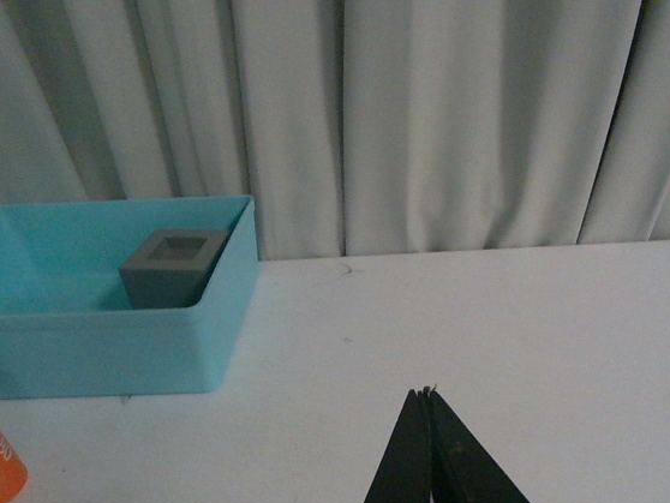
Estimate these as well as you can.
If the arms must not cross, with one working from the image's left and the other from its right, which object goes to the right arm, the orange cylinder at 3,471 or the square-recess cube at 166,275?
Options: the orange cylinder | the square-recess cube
the square-recess cube
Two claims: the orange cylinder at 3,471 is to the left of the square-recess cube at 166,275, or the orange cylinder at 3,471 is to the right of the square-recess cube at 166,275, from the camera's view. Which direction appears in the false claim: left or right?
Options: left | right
right
